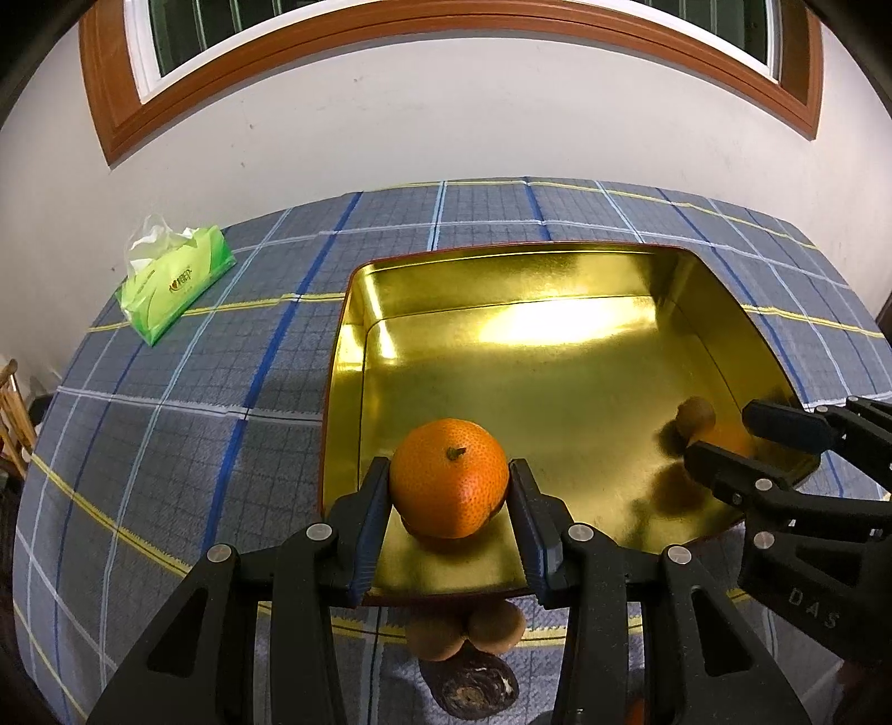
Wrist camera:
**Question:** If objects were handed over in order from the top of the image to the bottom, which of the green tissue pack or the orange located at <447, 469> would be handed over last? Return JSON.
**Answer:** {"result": "the orange"}

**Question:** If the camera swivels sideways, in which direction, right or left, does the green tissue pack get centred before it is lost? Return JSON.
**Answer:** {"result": "left"}

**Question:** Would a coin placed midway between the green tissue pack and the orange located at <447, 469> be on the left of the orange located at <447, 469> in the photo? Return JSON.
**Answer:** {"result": "yes"}

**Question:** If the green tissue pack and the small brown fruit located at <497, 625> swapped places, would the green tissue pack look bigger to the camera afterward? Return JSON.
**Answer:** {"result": "yes"}

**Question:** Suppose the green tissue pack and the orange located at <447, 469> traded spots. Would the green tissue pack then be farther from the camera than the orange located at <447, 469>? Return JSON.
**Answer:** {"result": "no"}

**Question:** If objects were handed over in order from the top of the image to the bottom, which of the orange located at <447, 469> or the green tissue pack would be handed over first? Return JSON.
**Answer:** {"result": "the green tissue pack"}

